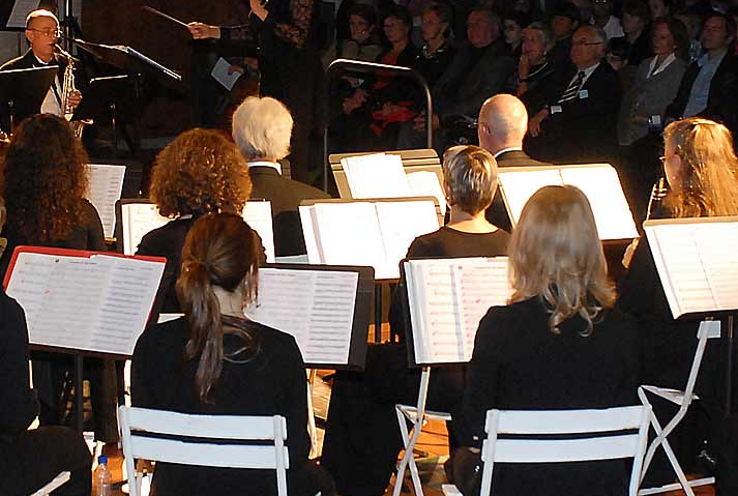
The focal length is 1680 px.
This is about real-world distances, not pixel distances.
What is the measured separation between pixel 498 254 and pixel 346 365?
3.10 feet

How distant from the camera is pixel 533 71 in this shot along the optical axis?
10819 millimetres

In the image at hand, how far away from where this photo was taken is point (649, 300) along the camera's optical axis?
582 cm

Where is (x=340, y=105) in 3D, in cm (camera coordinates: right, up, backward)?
(-20, 96, -1133)

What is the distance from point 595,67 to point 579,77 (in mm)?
123

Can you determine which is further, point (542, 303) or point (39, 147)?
point (39, 147)

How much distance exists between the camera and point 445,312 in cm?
507

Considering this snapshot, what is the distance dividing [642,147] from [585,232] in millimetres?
5728

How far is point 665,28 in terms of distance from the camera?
10389 millimetres

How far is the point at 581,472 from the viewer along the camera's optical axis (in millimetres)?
4517

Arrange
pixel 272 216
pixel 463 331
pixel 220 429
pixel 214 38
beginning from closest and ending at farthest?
pixel 220 429 → pixel 463 331 → pixel 272 216 → pixel 214 38

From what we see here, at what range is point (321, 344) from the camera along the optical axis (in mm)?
5014

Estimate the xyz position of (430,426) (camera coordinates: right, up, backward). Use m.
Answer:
(0.25, -0.74, -7.02)

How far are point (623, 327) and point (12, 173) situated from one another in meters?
2.31

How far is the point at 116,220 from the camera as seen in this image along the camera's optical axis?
6.73 meters

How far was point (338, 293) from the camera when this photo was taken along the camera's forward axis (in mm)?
5069

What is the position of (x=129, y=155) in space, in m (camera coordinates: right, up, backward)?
(-1.77, 0.68, -12.35)

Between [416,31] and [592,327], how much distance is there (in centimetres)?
977

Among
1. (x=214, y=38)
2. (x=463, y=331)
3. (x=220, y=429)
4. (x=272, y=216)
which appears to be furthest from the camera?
(x=214, y=38)

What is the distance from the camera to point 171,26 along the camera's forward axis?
14.1m

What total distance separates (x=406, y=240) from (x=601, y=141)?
4.13 m

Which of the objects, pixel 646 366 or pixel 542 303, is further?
pixel 646 366
